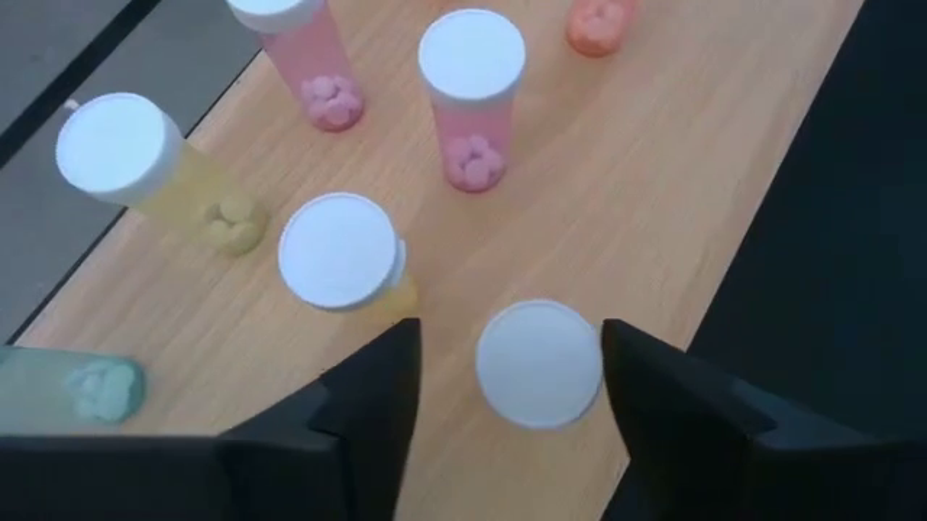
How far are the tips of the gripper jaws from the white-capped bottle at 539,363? about 12 mm
